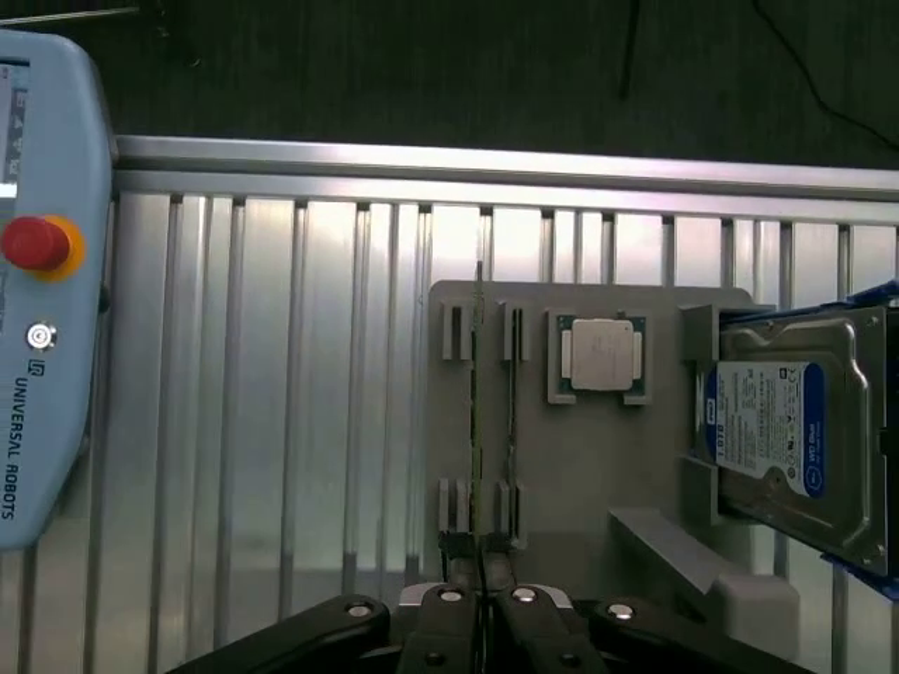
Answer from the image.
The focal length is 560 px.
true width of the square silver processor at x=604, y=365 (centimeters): 3.9
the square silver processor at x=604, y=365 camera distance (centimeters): 33.4
